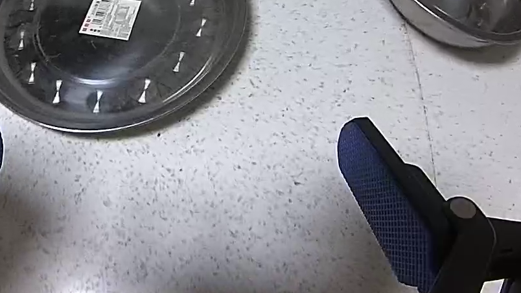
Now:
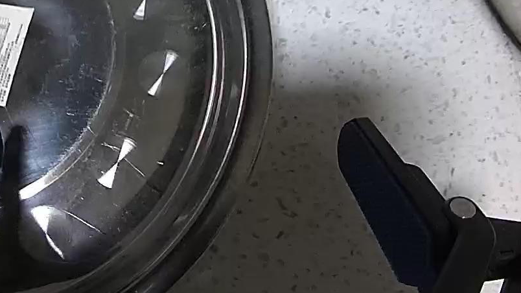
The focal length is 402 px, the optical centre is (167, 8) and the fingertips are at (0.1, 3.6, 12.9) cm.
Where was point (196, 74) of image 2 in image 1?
[215, 28]
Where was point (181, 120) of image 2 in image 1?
[208, 45]
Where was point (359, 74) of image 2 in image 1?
[296, 32]
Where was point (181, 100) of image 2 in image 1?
[209, 37]
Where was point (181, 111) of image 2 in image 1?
[209, 42]
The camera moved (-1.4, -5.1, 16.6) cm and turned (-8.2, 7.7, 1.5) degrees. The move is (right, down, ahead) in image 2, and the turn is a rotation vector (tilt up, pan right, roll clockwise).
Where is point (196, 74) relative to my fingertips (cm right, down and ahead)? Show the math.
Same point in image 1: (215, 28)
Lens distortion: small
Corrected for the turn = (215, 28) rotated by (8.2, -7.7, -1.5) degrees = (160, -30)
Shift in y = -30 - 74 = -104 px
Pixels from centre = -30 - 8 = -38 px
Depth = (focal length * move down - pixels from centre * move ahead) / shift = (402 * (-5.1) - (-38) * 16.6) / (-104) = (-2050.2 - (-630.8)) / (-104) = -1419.4 / (-104) = 13.6 cm
Right of the camera = (x - centre x) * depth / focal length = (196 - 167) * 13.6 / 402 = 1.0 cm
Down from the camera = (y - centre y) * depth / focal length = (74 - 8) * 13.6 / 402 = 2.2 cm
Offset = (right, down, depth) - fingertips = (1.0, 2.2, 13.6) - (0.1, 3.6, 12.9) = (0.9, -1.4, 0.7) cm
Is that point where the fingertips would close? maybe
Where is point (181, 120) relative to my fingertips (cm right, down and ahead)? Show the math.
Same point in image 1: (208, 45)
Lens distortion: small
Corrected for the turn = (208, 45) rotated by (8.2, -7.7, -1.5) degrees = (154, -13)
Shift in y = -13 - 120 = -133 px
Pixels from centre = -13 - 8 = -21 px
Depth = (focal length * move down - pixels from centre * move ahead) / shift = (402 * (-5.1) - (-21) * 16.6) / (-133) = (-2050.2 - (-348.6)) / (-133) = -1701.6 / (-133) = 12.8 cm
Right of the camera = (x - centre x) * depth / focal length = (181 - 167) * 12.8 / 402 = 0.4 cm
Down from the camera = (y - centre y) * depth / focal length = (120 - 8) * 12.8 / 402 = 3.6 cm
Offset = (right, down, depth) - fingertips = (0.4, 3.6, 12.8) - (0.1, 3.6, 12.9) = (0.3, 0.0, -0.1) cm
Is that point where the fingertips would close? yes
